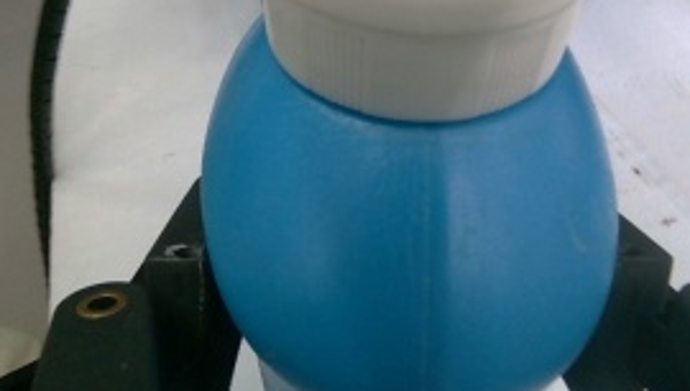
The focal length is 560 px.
The spot at pixel x=190, y=14 sits 0.374m from the camera.
The spot at pixel x=313, y=295 has a depth from the camera of 0.060m.
Judging by eye, the spot at pixel x=336, y=359 is 0.062m from the camera.
In this image, the depth of the spot at pixel x=106, y=90 is roughly 0.328m.
A straight line from the spot at pixel x=310, y=131 to the spot at pixel x=336, y=359 would be 0.025m long.
